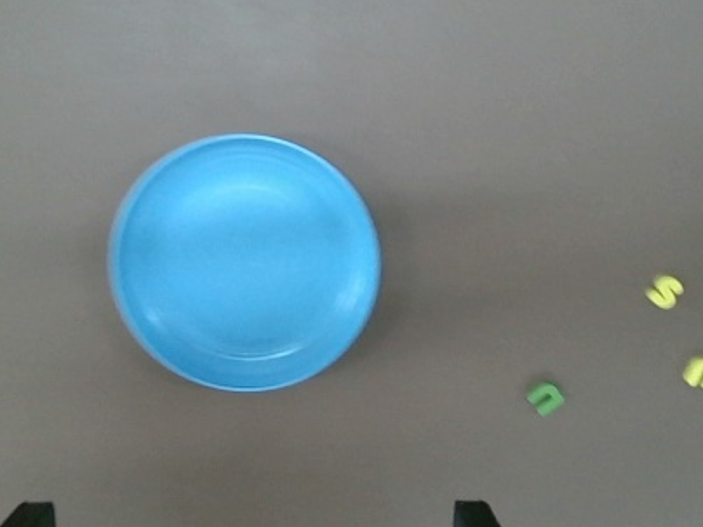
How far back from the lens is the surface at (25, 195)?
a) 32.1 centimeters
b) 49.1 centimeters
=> b) 49.1 centimeters
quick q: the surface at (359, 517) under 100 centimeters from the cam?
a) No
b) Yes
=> b) Yes
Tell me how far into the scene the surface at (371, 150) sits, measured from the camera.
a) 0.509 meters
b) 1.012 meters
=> a) 0.509 meters
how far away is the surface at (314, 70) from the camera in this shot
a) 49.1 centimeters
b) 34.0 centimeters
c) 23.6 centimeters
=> a) 49.1 centimeters
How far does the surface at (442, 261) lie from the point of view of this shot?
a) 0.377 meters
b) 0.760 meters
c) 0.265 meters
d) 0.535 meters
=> d) 0.535 meters
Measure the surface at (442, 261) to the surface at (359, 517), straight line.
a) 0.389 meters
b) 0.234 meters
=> b) 0.234 meters
